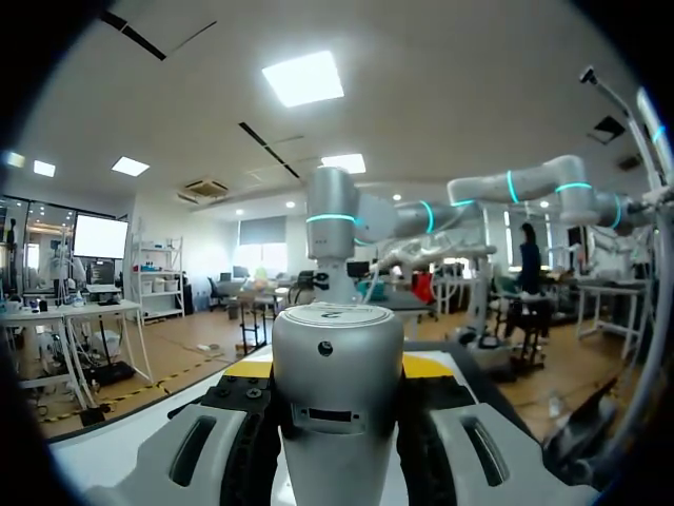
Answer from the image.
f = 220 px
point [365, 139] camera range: 99.2 in
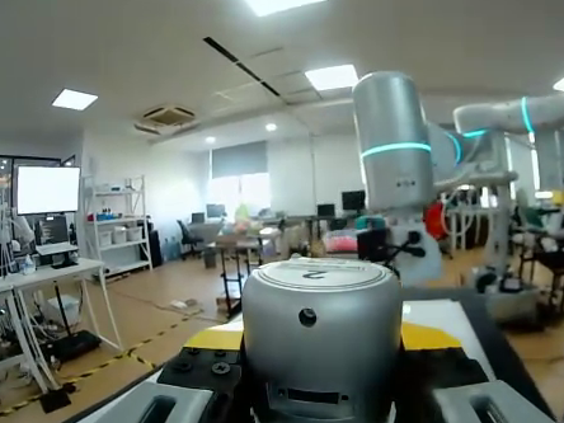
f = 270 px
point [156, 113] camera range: 148.0 in
